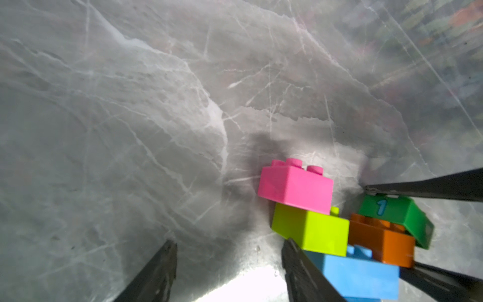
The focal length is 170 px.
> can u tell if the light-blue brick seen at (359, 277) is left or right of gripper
right
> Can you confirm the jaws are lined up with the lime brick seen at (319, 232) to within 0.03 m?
no
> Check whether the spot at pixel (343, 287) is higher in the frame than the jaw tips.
no
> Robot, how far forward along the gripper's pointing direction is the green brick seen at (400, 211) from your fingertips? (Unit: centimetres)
2.3 cm
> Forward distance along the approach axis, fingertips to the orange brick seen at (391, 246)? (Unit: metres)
0.006 m
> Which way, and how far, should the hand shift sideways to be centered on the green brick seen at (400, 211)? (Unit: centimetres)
right by 11.4 cm
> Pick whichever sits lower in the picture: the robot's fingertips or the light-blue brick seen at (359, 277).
the light-blue brick seen at (359, 277)
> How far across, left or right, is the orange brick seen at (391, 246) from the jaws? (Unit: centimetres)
right by 9.8 cm
